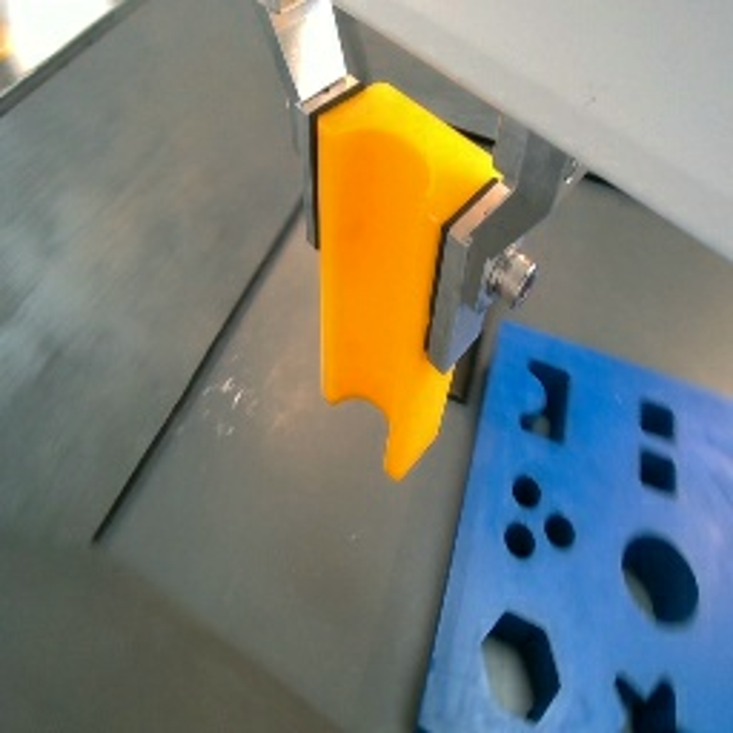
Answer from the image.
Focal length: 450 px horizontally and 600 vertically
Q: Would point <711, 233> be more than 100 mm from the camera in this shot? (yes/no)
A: no
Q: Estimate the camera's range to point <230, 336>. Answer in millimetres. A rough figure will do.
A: 422 mm
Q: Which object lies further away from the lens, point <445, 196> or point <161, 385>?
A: point <161, 385>
